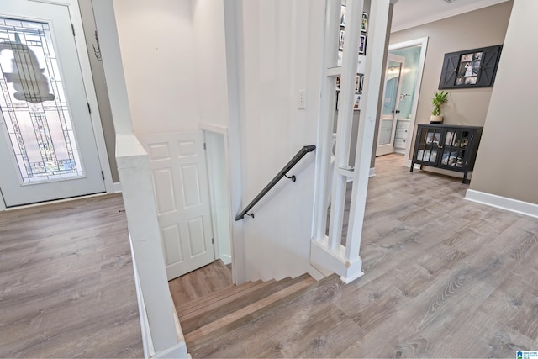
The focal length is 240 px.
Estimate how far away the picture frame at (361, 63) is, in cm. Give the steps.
Edges: (362, 55), (360, 73)
Actual span ≈ 18.6 cm
Span in pixels = √((362 - 360)² + (73 - 55)²) = 18 px
Depth = focal length × actual span / span in pixels = 240 × 18.6 / 18 = 248.0 cm
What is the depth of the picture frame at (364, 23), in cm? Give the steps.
Edges: (365, 12), (363, 32)
Actual span ≈ 22.3 cm
Span in pixels = √((365 - 363)² + (32 - 12)²) = 20 px
Depth = focal length × actual span / span in pixels = 240 × 22.3 / 20 = 267.6 cm
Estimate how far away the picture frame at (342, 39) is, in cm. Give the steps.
Edges: (342, 29), (340, 50)
Actual span ≈ 19.9 cm
Span in pixels = √((342 - 340)² + (50 - 29)²) = 21 px
Depth = focal length × actual span / span in pixels = 240 × 19.9 / 21 = 227.4 cm
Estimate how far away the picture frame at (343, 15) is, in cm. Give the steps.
Edges: (343, 5), (342, 26)
Actual span ≈ 21.1 cm
Span in pixels = √((343 - 342)² + (26 - 5)²) = 21 px
Depth = focal length × actual span / span in pixels = 240 × 21.1 / 21 = 241.1 cm
